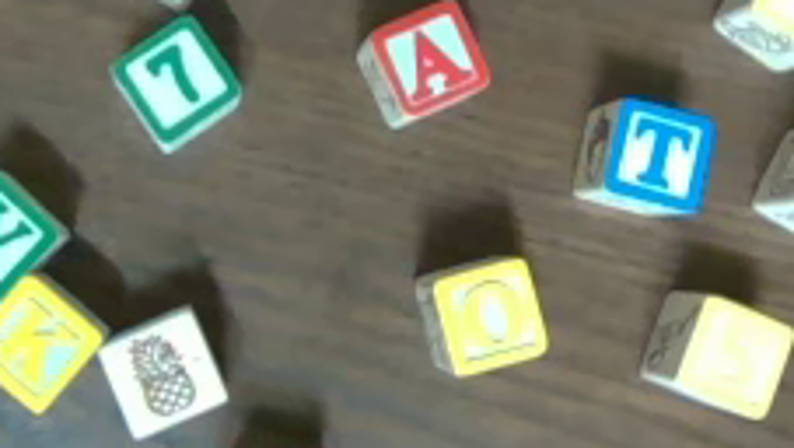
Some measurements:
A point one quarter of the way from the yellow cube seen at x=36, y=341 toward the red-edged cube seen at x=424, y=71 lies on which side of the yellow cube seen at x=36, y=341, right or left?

right

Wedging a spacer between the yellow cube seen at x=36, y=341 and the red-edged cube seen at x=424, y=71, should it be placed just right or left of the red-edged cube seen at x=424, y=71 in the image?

left

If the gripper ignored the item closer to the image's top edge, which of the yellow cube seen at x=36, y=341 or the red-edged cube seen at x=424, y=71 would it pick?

the yellow cube

